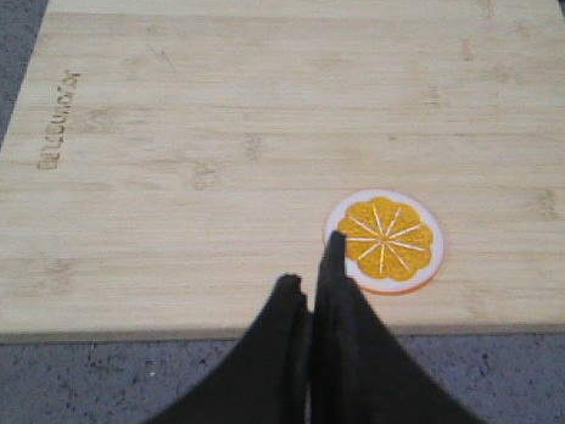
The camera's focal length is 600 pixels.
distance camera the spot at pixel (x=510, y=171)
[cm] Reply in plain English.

The spot at pixel (x=510, y=171) has a depth from the camera of 31.1 centimeters.

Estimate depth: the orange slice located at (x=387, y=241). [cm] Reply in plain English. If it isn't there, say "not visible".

The depth at the orange slice located at (x=387, y=241) is 28.4 centimeters.

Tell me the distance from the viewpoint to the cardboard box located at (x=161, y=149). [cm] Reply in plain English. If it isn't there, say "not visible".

not visible

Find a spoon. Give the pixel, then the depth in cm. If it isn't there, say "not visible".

not visible

